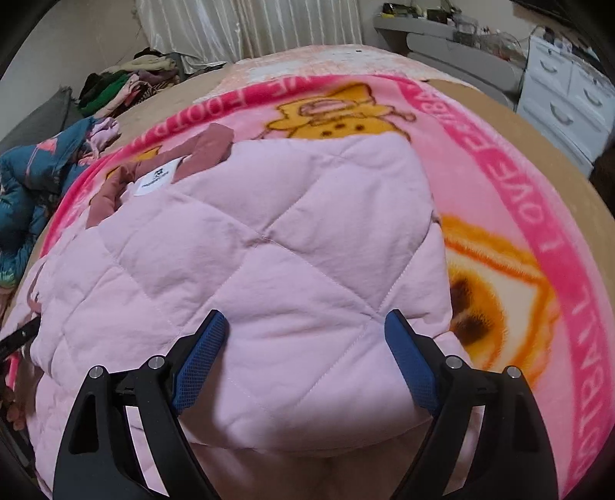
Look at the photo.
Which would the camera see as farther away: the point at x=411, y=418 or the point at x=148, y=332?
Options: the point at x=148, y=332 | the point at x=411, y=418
the point at x=148, y=332

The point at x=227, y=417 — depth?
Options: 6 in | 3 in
3 in

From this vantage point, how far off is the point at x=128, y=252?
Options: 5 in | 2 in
5 in

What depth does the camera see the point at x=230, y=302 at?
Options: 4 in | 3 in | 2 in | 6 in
4 in

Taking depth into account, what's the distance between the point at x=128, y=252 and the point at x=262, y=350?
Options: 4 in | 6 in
4 in

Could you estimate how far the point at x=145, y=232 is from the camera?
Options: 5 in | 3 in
5 in

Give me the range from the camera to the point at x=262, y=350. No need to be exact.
4 in

